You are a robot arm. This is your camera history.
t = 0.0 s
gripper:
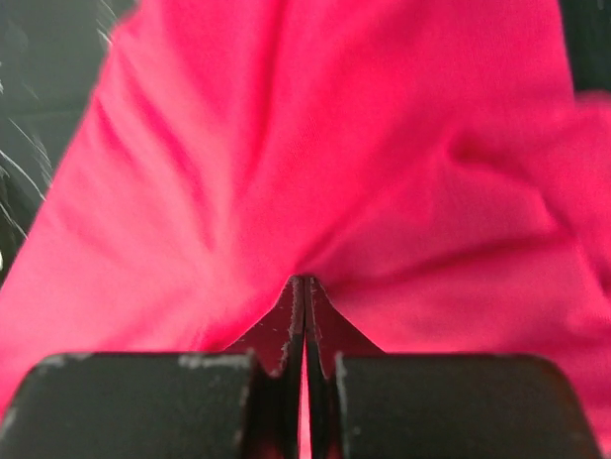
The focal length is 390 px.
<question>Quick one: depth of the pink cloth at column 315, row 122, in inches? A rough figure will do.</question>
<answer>Approximately 5 in.</answer>
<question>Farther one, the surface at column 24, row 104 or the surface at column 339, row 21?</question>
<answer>That would be the surface at column 24, row 104.</answer>
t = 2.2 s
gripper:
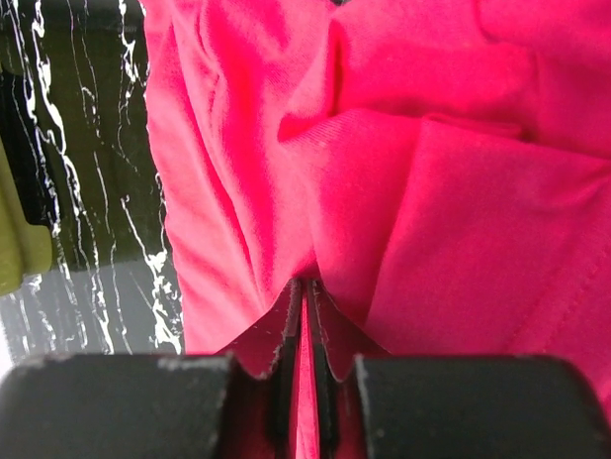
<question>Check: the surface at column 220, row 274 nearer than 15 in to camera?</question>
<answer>Yes</answer>
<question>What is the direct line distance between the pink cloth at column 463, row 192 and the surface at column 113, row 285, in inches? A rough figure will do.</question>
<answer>Somewhere around 10 in.</answer>
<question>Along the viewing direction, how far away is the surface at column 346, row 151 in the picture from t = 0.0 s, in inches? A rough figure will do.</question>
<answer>5 in or so.</answer>
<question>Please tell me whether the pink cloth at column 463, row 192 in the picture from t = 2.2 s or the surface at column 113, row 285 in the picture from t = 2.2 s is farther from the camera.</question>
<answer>The surface at column 113, row 285 in the picture from t = 2.2 s is further away.</answer>
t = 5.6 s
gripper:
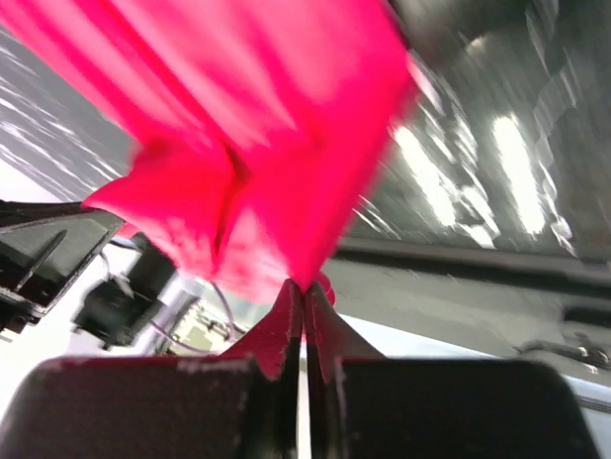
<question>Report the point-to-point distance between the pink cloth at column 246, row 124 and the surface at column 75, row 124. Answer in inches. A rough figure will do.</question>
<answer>roughly 9 in</answer>
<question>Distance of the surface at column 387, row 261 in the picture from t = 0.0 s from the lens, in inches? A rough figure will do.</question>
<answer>About 5 in.</answer>
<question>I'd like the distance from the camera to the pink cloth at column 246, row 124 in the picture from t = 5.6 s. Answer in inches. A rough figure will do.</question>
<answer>I'd estimate 8 in.</answer>
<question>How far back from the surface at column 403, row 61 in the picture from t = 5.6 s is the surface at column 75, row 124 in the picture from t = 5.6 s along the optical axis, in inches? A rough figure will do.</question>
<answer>By about 8 in.</answer>
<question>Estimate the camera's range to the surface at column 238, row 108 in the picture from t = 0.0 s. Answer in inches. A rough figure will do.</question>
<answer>Its depth is about 5 in.</answer>
